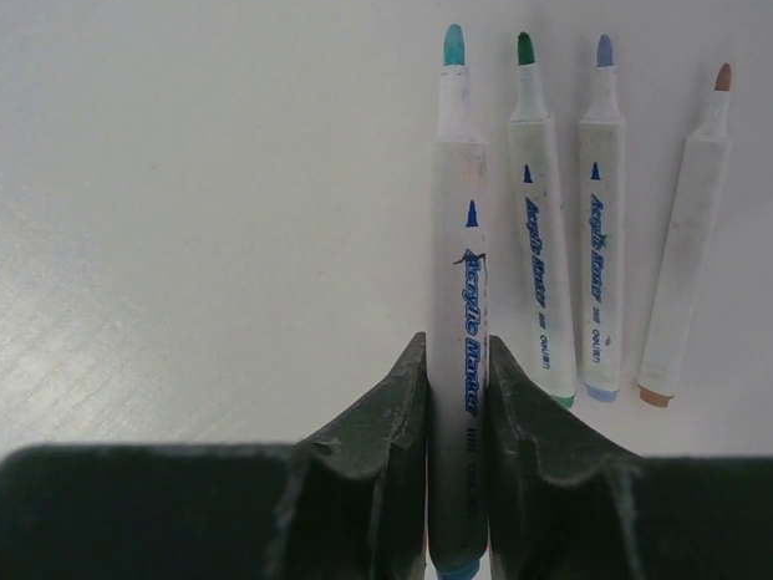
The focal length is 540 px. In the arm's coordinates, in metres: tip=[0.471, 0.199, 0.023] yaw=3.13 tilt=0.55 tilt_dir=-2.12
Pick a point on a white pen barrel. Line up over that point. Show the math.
White pen barrel: pixel (458, 346)
Spot straight below the gripper: (449, 325)
Gap right in the picture: about -0.012 m
Gap up in the picture: about 0.025 m, after correcting for the viewing angle (in raw pixels, the point is below the landing spot)
Picture right, in the arm's axes = (cos(yaw), sin(yaw)) = (cos(3.13), sin(3.13)) = (-1.000, 0.012)
Picture up, in the arm's axes = (-sin(yaw), cos(yaw)) = (-0.012, -1.000)
Move = gap right * picture right + gap up * picture up = -0.012 * (-1.000, 0.012) + 0.025 * (-0.012, -1.000) = (0.012, -0.025) m
Goal = tip + move = (0.471, 0.199) + (0.012, -0.025) = (0.483, 0.174) m
Length of the move = sqrt(0.012^2 + (-0.025)^2) = 0.028 m
Lined up before the move (within 0.02 m)? 0.028 >= 0.02, so no
